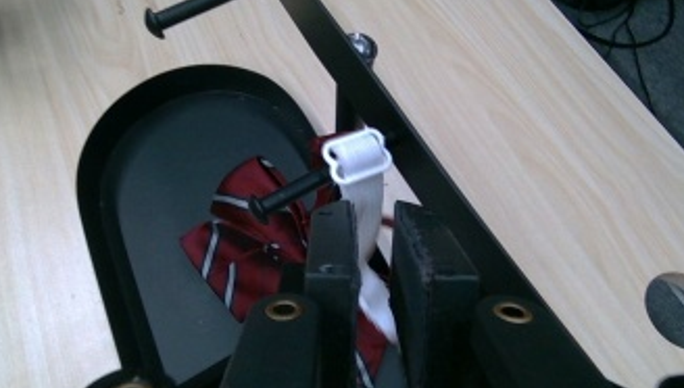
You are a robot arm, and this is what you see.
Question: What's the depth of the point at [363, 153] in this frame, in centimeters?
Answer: 10.9

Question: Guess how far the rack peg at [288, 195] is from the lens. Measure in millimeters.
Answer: 96

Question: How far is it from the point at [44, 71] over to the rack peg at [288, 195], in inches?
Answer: 13.6

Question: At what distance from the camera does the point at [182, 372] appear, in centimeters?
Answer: 25.9

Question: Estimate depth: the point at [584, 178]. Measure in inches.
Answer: 12.9

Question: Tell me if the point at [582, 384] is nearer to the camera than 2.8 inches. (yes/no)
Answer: yes

